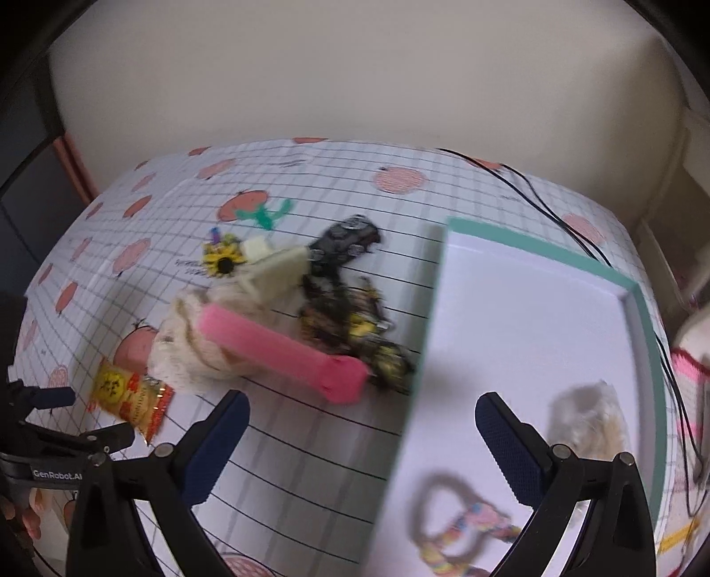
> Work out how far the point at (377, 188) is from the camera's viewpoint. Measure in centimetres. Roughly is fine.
around 30 centimetres
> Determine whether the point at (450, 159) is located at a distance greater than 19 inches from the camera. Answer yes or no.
no
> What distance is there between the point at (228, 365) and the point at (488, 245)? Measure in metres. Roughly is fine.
around 0.23 metres
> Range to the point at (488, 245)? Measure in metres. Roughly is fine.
around 0.22 metres
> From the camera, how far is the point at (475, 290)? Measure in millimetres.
around 208 millimetres
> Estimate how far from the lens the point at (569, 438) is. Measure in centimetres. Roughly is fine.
around 13 centimetres
